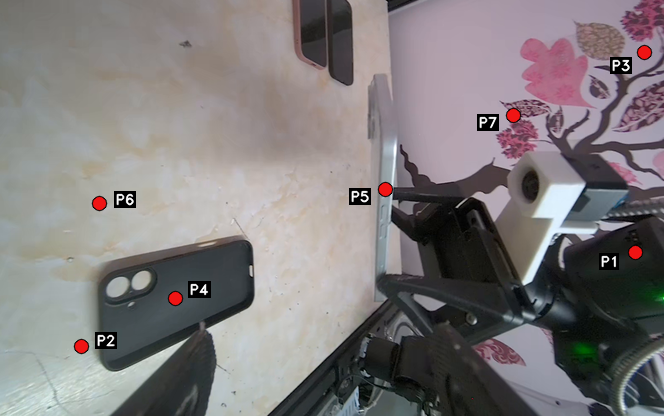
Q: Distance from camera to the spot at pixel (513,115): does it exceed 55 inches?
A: no
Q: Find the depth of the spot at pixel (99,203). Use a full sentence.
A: By my estimate, the spot at pixel (99,203) is 8.5 inches from the camera.
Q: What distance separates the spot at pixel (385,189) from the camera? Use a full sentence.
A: By my estimate, the spot at pixel (385,189) is 5.9 inches from the camera.
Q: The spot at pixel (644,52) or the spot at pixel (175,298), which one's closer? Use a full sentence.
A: For the spot at pixel (175,298) versus the spot at pixel (644,52), closer to the camera is the spot at pixel (175,298).
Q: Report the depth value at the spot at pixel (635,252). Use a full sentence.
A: The scene depth at the spot at pixel (635,252) is 8.0 inches.
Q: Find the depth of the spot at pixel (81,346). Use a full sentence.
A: The spot at pixel (81,346) has a depth from the camera of 8.3 inches.
